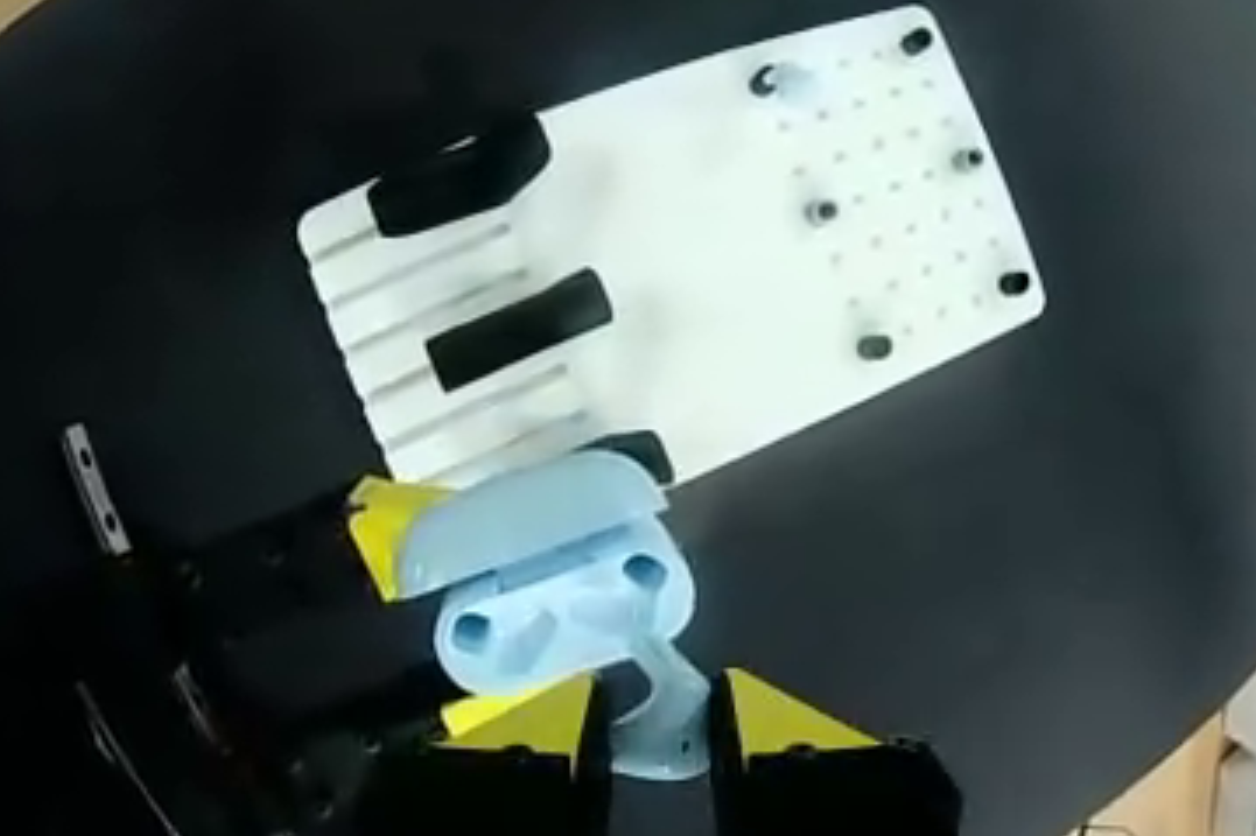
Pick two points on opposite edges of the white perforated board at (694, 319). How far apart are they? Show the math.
Actual size ≈ 15.8 cm
Edge pixels: (602, 92), (749, 452)
Size in the image = √((749 - 602)² + (452 - 92)²) = 389 px
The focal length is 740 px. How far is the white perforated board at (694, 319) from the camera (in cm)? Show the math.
Depth = focal length · actual size / size in the image = 740 · 15.8 / 389 = 30.1 cm
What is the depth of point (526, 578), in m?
0.127
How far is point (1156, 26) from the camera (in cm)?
34.3
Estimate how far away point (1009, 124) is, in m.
0.323
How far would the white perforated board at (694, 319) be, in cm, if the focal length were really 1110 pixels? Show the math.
Depth = focal length · actual size / size in the image = 1110 · 15.8 / 389 = 45.1 cm
